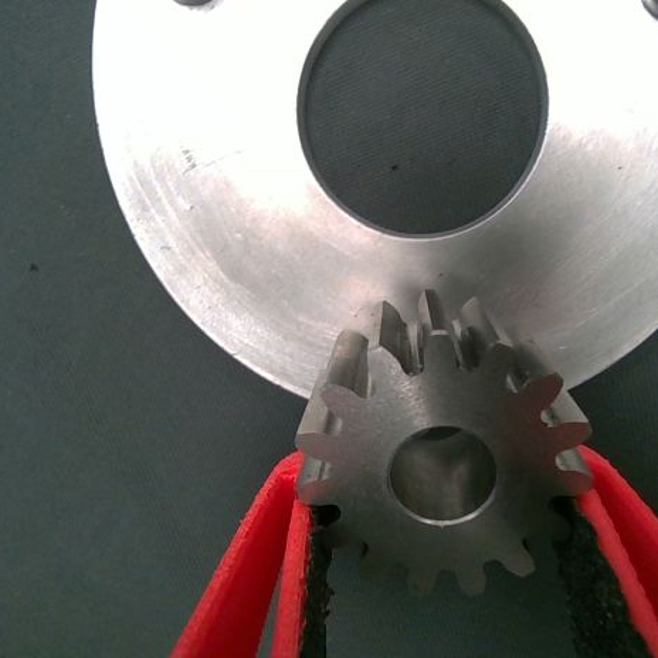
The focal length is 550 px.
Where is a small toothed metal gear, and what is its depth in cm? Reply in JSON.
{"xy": [465, 406], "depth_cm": 7.3}
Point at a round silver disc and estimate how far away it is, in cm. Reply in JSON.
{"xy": [630, 197], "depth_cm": 11.6}
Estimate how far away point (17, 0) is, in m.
0.12
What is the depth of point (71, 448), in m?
0.15
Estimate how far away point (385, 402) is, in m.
0.07
